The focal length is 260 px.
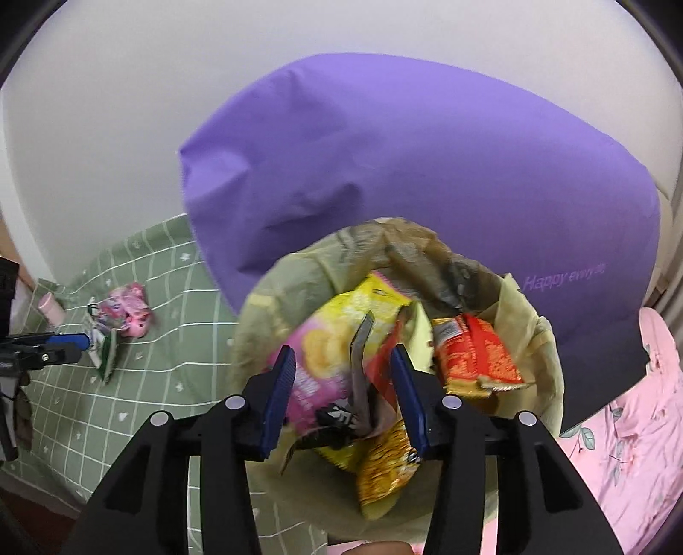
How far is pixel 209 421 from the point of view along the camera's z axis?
6.7 centimetres

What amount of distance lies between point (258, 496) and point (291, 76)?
16.89 inches

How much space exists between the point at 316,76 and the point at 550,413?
1.150 ft

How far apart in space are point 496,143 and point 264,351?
30.0 cm

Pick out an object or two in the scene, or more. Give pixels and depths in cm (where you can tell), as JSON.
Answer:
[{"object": "pink quilt", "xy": [632, 427]}, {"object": "red-orange wrapper", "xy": [474, 354], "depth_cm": 14.3}, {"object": "yellow-pink chip bag", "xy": [337, 342]}, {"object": "olive trash bag", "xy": [534, 342], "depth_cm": 15.0}, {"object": "small pink cylinder", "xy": [51, 308]}, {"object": "thin red packet", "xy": [382, 372]}]

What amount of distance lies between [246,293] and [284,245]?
0.076 m

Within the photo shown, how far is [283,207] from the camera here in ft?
0.874

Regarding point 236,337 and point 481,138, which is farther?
point 481,138

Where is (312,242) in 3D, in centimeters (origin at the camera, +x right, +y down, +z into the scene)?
(-3.2, -4.8, 27.6)

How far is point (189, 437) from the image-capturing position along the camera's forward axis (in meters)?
0.063

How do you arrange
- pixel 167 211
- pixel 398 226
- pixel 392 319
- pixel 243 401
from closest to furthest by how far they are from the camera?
pixel 243 401 → pixel 392 319 → pixel 398 226 → pixel 167 211

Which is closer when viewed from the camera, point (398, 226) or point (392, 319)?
point (392, 319)

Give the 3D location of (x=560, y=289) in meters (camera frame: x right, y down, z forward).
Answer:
(0.377, 0.002, 0.342)

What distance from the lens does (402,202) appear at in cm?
23.2

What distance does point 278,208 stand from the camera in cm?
26.8

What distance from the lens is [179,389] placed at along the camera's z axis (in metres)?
0.266

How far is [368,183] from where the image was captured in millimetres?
229

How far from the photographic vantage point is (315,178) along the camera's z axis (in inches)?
9.60
